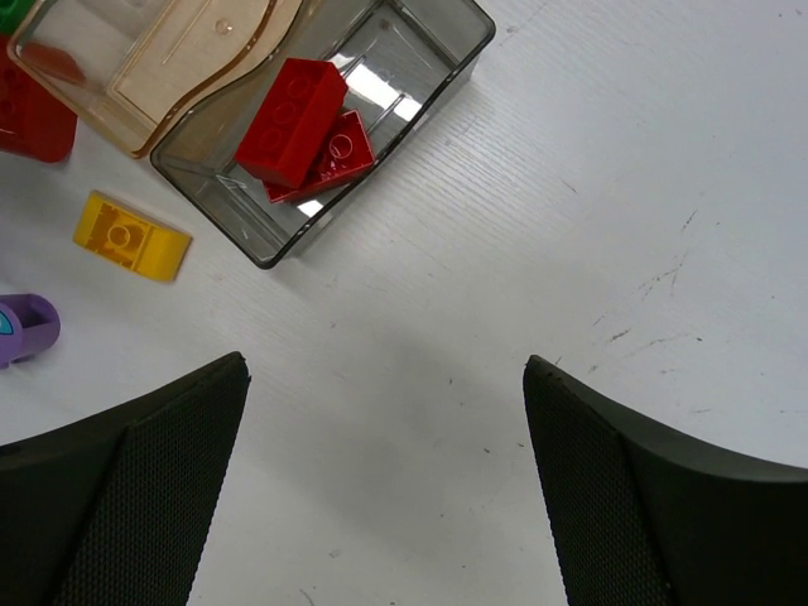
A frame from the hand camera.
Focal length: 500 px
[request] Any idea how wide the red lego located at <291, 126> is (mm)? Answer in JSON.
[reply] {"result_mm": 37}
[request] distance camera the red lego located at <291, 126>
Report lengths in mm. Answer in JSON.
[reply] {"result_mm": 248}
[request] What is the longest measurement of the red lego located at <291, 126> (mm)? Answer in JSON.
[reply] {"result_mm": 67}
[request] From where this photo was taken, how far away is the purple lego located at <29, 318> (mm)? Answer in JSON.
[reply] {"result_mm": 298}
